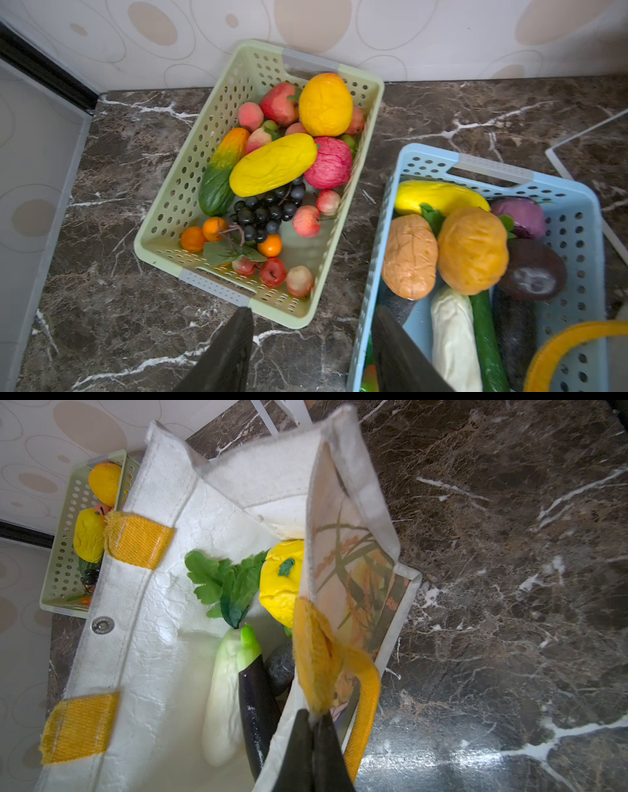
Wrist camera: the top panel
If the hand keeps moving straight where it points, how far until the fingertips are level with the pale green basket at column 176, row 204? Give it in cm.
18.6 cm ahead.
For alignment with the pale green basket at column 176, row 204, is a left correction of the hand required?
yes
